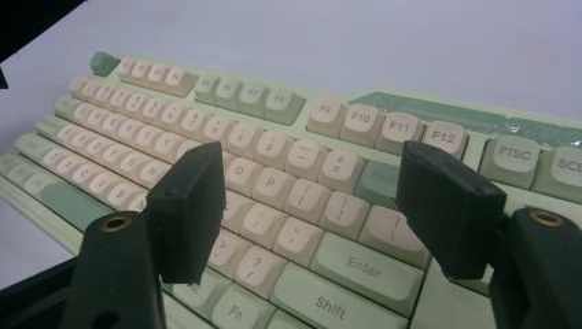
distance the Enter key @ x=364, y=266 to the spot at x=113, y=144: 17.2 cm
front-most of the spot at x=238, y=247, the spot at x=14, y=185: the spot at x=238, y=247
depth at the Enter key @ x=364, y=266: 11.5 cm
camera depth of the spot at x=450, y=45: 21.2 cm
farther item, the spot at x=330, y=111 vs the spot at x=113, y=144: the spot at x=113, y=144
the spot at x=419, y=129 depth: 13.5 cm
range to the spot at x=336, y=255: 12.0 cm
